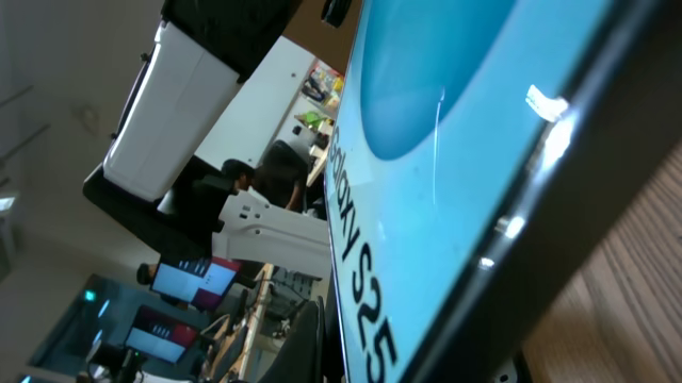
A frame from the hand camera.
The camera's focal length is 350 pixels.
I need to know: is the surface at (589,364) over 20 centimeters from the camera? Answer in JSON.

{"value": true}

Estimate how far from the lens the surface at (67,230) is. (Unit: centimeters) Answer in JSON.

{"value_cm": 335.1}

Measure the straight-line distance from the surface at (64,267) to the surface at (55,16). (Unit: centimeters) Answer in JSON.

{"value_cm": 250.3}

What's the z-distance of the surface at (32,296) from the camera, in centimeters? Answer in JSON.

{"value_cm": 335.5}

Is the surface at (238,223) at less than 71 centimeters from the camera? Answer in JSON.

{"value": true}

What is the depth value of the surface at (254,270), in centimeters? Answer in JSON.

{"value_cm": 175.7}

